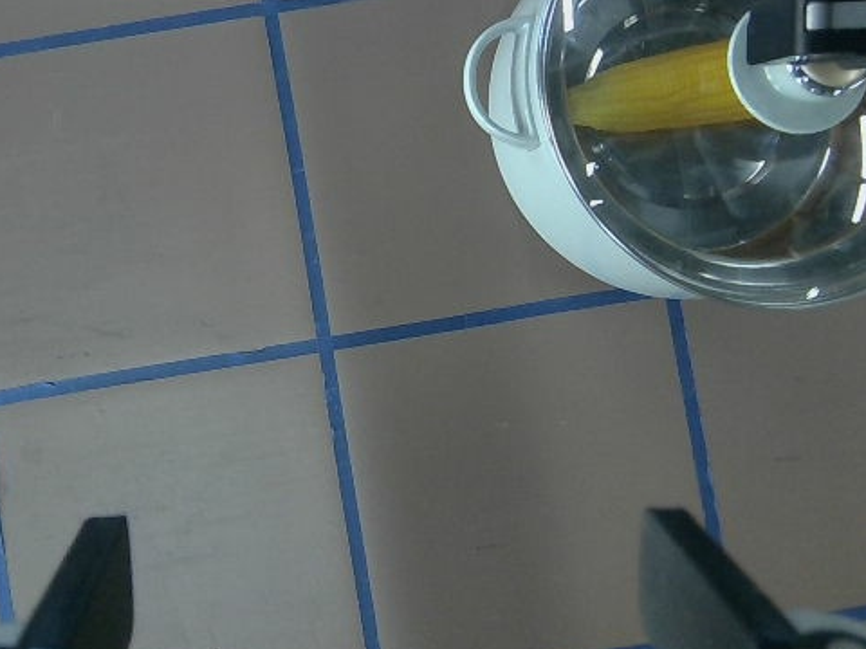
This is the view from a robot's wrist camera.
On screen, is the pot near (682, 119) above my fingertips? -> Yes.
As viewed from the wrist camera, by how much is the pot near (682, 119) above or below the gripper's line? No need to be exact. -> Estimate: 9 cm up.
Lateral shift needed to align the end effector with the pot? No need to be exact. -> Something like 21 cm to the right.
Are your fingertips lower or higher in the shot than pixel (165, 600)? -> In the shot, the fingertips appear higher than pixel (165, 600).
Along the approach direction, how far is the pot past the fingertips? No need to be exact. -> 35 cm in the pointing direction.
